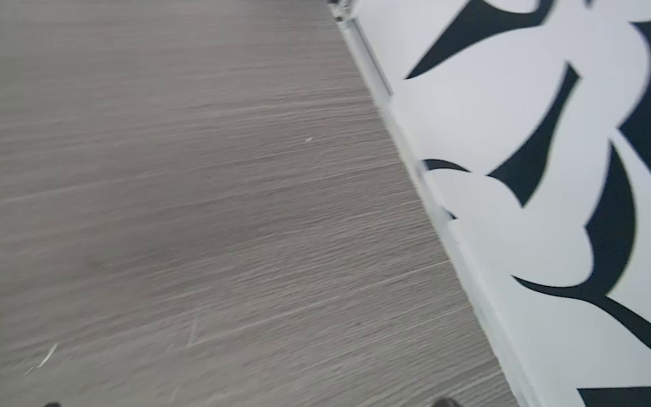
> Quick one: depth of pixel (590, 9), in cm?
33cm
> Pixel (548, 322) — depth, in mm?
385mm
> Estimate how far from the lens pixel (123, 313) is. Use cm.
24cm
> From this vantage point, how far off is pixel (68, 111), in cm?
28cm
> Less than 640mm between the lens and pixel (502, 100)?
Yes
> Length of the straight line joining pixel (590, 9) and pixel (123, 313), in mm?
404mm
